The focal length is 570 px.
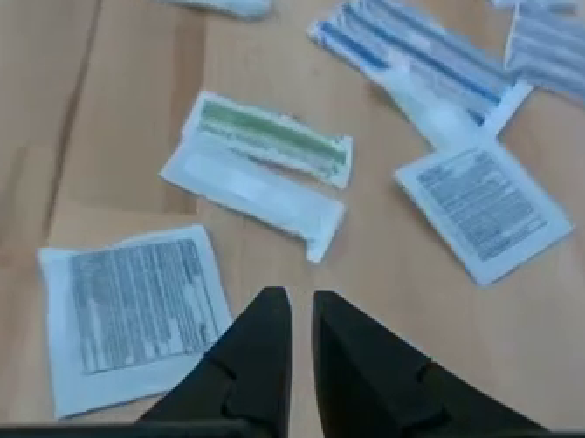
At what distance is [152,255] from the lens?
0.167m

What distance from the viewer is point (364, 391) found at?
0.242ft

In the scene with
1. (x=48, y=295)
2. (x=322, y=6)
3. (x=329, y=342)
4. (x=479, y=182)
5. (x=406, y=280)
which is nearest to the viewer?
(x=329, y=342)

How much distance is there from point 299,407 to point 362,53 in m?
0.153

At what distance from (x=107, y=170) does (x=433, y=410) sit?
145mm

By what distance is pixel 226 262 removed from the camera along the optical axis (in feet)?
0.562

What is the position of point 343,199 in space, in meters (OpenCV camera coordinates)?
(0.017, -0.007, 0.195)

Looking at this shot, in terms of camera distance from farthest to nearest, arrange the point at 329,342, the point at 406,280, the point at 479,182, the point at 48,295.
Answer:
the point at 479,182, the point at 406,280, the point at 48,295, the point at 329,342

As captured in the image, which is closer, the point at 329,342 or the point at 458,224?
the point at 329,342

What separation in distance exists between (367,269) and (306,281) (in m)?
0.021

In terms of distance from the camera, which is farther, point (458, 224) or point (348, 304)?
point (458, 224)

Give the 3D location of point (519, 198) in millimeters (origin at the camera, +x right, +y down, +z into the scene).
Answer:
(81, -8, 210)

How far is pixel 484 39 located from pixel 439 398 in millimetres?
235

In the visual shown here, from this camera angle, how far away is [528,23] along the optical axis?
280mm

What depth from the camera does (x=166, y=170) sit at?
0.186 metres

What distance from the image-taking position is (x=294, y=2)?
0.832ft

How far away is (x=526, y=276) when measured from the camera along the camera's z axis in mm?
191

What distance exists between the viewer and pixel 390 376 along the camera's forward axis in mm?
72

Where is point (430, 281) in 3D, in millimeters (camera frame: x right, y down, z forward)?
(43, 20, 182)

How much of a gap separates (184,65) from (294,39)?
5.1 cm

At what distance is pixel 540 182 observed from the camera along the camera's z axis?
0.715 feet

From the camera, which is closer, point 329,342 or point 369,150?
point 329,342

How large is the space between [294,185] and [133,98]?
0.221 feet
